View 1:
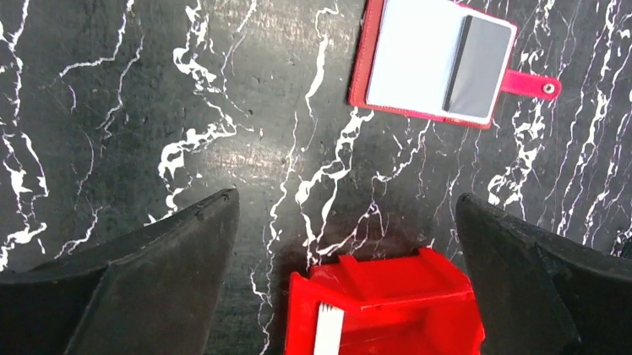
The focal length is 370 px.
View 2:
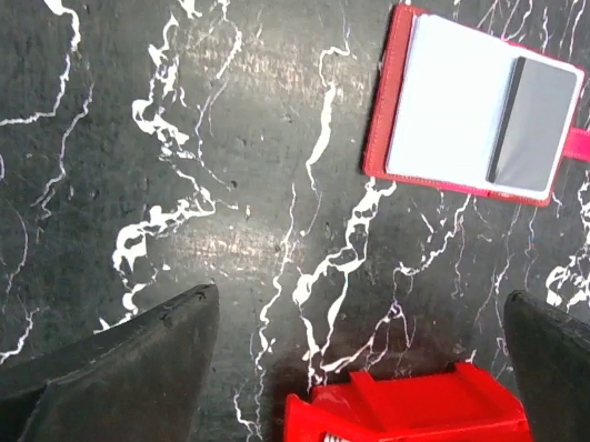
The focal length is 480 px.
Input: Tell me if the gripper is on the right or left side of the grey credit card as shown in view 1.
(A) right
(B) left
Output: B
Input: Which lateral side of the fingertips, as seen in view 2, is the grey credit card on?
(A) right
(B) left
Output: A
